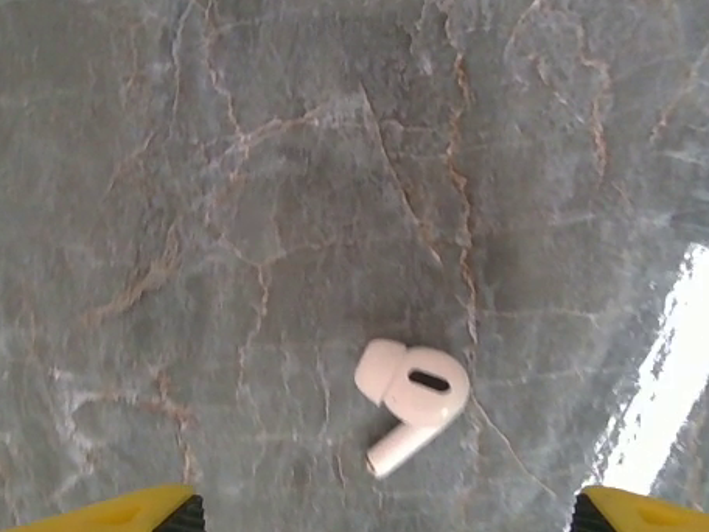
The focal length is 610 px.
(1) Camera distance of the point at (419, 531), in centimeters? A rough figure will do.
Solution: 14
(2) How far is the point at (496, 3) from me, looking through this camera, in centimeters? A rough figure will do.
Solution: 10
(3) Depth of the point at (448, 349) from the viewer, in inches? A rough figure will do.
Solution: 5
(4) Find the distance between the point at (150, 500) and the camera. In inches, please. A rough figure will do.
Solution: 3
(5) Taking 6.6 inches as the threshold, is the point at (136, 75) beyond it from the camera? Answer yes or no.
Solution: No.
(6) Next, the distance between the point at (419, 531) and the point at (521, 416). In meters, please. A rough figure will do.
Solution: 0.04
